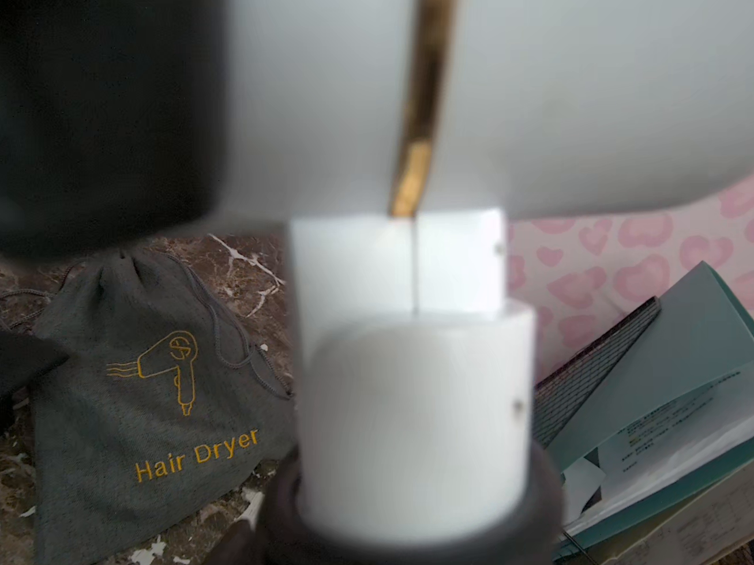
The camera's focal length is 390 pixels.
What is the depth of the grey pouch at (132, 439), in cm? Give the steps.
Real size ≈ 18.5 cm
Edges: (50, 303), (181, 519)
Size in pixels = √((181 − 50)² + (519 − 303)²) = 253 px
Distance from the camera = focal length × real size / size in pixels = 390 × 18.5 / 253 = 28.5 cm
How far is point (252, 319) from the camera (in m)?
0.47
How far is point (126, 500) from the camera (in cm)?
27.6
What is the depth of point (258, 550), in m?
0.07
